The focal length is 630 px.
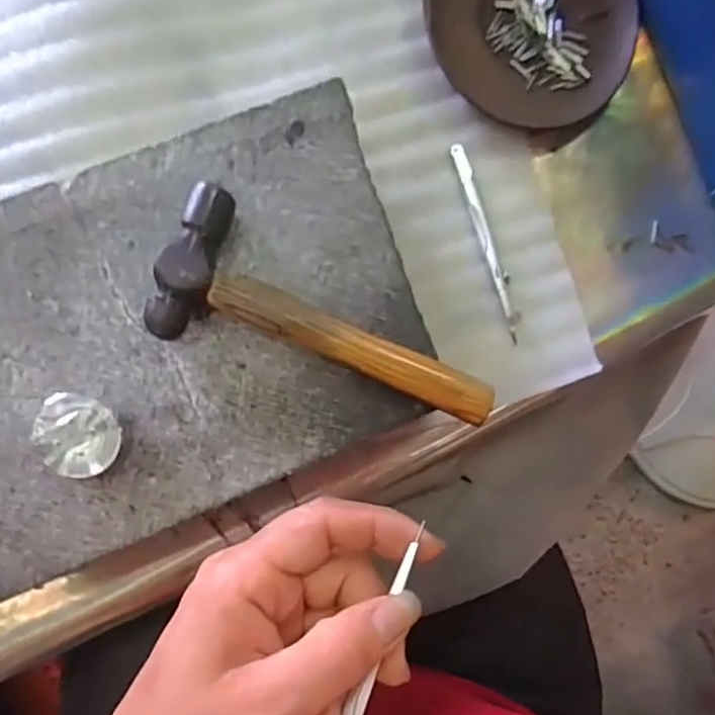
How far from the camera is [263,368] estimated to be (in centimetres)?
29.1

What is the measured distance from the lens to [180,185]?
0.971ft

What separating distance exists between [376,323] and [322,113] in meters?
0.093

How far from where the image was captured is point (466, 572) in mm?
403

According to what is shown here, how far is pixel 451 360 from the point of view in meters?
0.366

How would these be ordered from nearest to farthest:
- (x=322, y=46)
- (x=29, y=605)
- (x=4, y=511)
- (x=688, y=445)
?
(x=4, y=511) → (x=29, y=605) → (x=322, y=46) → (x=688, y=445)

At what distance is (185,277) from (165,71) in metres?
0.141

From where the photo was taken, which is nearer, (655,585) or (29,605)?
(29,605)

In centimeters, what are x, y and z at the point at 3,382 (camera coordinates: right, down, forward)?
(-14.9, 1.4, 27.7)

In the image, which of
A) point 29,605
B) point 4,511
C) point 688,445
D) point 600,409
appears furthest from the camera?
point 688,445

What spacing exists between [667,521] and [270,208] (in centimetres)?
89.3

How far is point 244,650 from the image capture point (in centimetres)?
18.6

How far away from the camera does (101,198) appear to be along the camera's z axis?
293 mm

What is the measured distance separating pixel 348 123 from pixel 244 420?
0.460 ft

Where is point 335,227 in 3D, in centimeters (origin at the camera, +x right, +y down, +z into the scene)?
(-0.9, -5.4, 30.3)

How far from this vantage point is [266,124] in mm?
306

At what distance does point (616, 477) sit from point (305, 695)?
2.829ft

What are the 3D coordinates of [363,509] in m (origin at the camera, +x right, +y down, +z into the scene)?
(0.003, 0.054, 0.211)

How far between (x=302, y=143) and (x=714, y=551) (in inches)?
37.74

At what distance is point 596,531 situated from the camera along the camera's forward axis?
92.4 cm

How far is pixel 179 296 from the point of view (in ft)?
0.898

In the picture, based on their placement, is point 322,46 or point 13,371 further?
point 322,46
